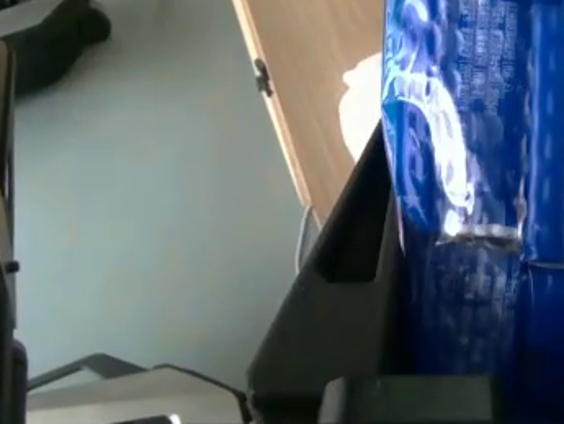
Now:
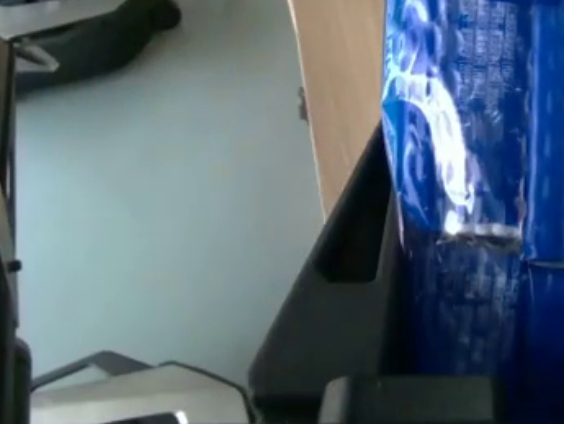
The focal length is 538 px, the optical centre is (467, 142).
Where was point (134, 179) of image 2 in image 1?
[81, 192]
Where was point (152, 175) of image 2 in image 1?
[100, 187]
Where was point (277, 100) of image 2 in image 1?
[222, 101]
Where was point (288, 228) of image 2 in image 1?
[248, 222]
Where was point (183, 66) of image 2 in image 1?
[120, 77]
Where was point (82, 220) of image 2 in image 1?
[29, 238]
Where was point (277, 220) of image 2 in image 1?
[236, 216]
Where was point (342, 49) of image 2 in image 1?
[294, 19]
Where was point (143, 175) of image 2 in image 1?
[89, 188]
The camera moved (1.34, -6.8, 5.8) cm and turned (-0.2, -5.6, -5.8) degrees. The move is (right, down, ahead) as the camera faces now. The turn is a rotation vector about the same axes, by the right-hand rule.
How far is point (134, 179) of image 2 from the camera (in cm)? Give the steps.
Match in image 1: (81, 192)
Lens distortion: small
With the camera's turn undone = (81, 192) rotated by (0.2, 5.6, 5.8) degrees = (153, 153)
Parallax in y = 153 - 179 = -26 px
Pixels from centre = 153 - 142 = 11 px
Depth = (focal length × move down - pixels from centre × move ahead) / parallax = (538 × (-6.8) - 11 × 5.8) / (-26) = (-3658.4 - 63.8) / (-26) = -3722.2 / (-26) = 143.2 cm
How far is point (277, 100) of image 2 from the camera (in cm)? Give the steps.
Match in image 1: (222, 101)
Lens distortion: small
With the camera's turn undone = (222, 101) rotated by (0.2, 5.6, 5.8) degrees = (288, 80)
Parallax in y = 80 - 100 = -20 px
Pixels from centre = 80 - 142 = -62 px
Depth = (focal length × move down - pixels from centre × move ahead) / parallax = (538 × (-6.8) - (-62) × 5.8) / (-20) = (-3658.4 - (-359.6)) / (-20) = -3298.8 / (-20) = 164.9 cm
